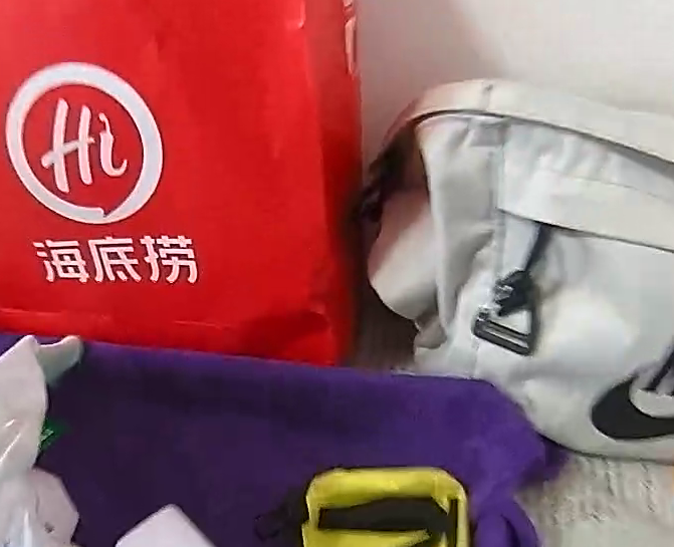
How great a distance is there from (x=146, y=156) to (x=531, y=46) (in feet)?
0.757

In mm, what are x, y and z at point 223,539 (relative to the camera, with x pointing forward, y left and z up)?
(261, 51, -121)

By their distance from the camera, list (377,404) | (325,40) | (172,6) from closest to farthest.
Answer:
1. (172,6)
2. (325,40)
3. (377,404)

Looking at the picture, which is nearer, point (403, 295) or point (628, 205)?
point (628, 205)

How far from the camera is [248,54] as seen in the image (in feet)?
0.812

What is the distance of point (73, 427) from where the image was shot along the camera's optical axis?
0.322m

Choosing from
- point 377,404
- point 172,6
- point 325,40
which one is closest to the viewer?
point 172,6

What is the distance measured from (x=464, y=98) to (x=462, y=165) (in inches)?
1.22

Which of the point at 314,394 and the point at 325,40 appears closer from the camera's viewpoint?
the point at 325,40

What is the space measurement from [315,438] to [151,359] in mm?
101

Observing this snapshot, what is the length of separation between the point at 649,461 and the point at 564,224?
0.146m

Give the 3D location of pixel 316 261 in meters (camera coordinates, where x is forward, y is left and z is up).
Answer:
(0.300, 0.010, 0.006)

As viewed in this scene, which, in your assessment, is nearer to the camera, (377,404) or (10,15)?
(10,15)

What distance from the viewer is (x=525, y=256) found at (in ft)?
0.927

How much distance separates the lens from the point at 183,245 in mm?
300

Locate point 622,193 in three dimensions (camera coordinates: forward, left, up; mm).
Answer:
(256, -127, 41)

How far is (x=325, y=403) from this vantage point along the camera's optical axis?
310mm

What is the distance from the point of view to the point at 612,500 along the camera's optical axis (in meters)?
0.281

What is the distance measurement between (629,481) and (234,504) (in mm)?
208

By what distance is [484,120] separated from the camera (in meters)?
0.270

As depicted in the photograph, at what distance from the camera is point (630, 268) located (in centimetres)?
26.0

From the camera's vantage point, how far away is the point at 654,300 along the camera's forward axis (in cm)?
25.8

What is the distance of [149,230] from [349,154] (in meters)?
0.112
